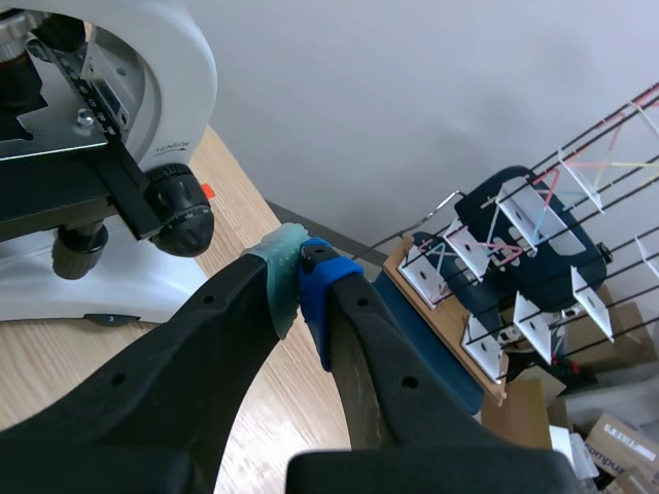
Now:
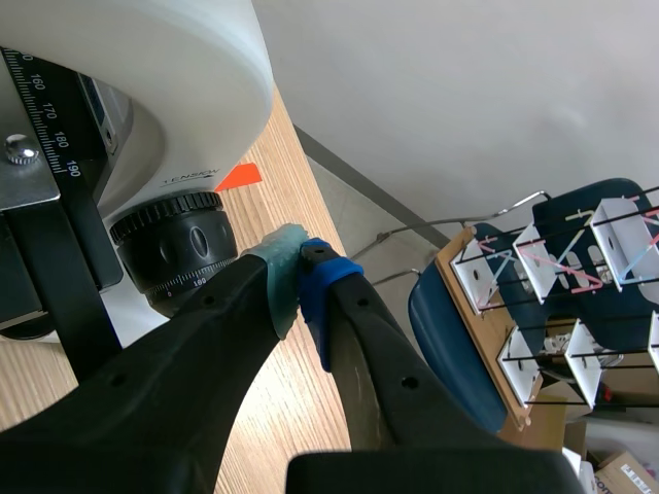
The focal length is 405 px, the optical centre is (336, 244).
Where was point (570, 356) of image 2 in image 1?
[518, 322]
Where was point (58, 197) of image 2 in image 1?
[106, 143]
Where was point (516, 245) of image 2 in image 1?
[446, 236]
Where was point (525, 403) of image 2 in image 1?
[497, 379]
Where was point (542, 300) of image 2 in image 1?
[480, 278]
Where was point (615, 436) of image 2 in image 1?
[593, 404]
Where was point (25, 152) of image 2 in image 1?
[87, 119]
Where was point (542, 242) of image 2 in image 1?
[465, 228]
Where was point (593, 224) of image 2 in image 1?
[498, 202]
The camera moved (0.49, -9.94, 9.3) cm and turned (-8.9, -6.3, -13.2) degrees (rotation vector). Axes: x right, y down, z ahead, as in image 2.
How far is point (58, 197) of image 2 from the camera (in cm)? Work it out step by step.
Match in image 1: (106, 143)
Lens distortion: small
Corrected for the turn = (106, 143) rotated by (8.9, 6.3, 13.2) degrees = (185, 34)
Parallax in y = 34 - 197 = -163 px
Pixels from centre = 34 - 244 = -210 px
Depth = (focal length * move down - pixels from centre * move ahead) / parallax = (405 * (-9.94) - (-210) * 9.3) / (-163) = (-4025.7 - (-1953)) / (-163) = -2072.7 / (-163) = 12.7 cm
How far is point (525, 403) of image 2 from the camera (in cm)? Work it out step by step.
Match in image 1: (497, 379)
Lens distortion: small
Corrected for the turn = (497, 379) rotated by (8.9, 6.3, 13.2) degrees = (513, 355)
Parallax in y = 355 - 403 = -48 px
Pixels from centre = 355 - 244 = 111 px
Depth = (focal length * move down - pixels from centre * move ahead) / parallax = (405 * (-9.94) - 111 * 9.3) / (-48) = (-4025.7 - 1032.3) / (-48) = -5058 / (-48) = 105.4 cm
